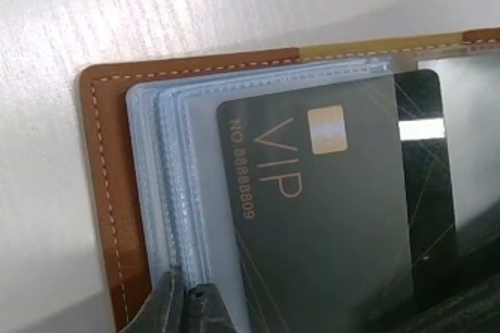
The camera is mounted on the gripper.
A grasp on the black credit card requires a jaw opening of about 5 cm.
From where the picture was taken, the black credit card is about 15 cm away.
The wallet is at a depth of 15 cm.
